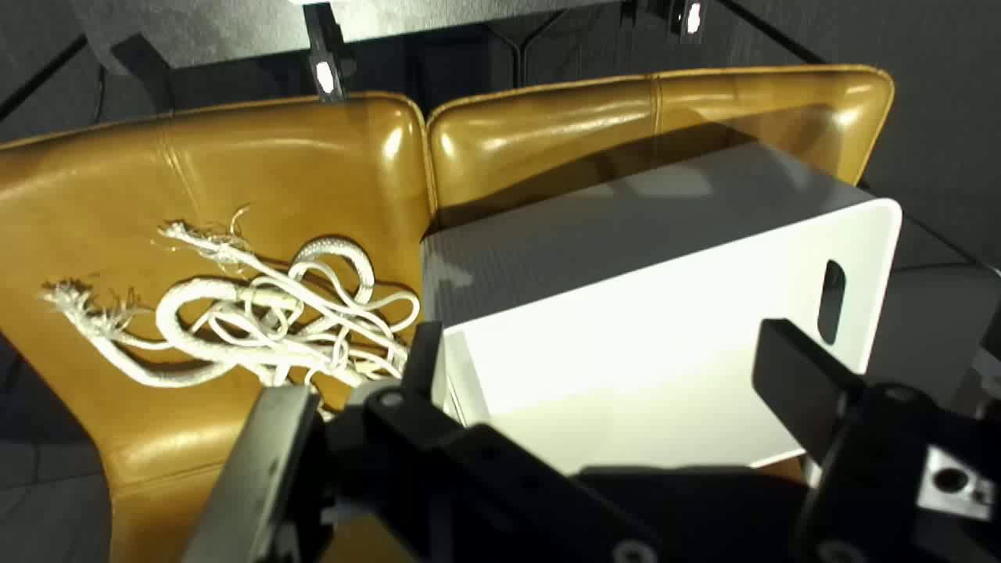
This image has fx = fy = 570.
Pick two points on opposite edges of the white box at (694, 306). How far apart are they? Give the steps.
Real span ≈ 38.4 cm
Endpoints: (428, 317), (881, 299)
Span in the image = √((881 − 428)² + (317 − 299)²) = 453 px
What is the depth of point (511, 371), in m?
0.675
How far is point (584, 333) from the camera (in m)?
0.650
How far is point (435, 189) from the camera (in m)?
0.550
